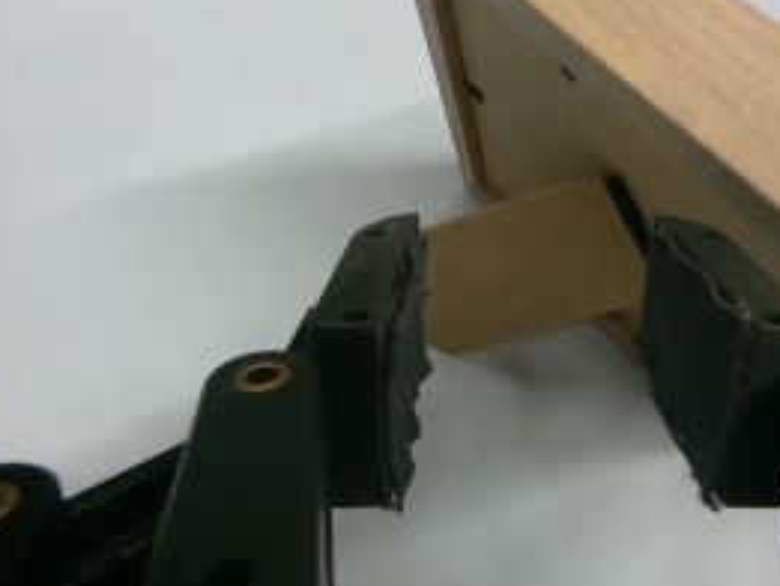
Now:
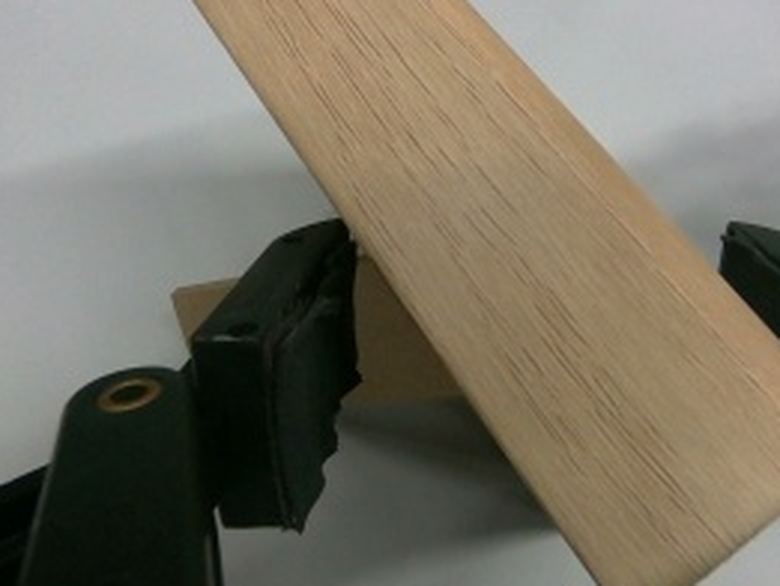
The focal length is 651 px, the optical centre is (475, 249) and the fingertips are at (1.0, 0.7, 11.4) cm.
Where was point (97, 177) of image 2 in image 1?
[245, 179]
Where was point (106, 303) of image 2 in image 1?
[262, 285]
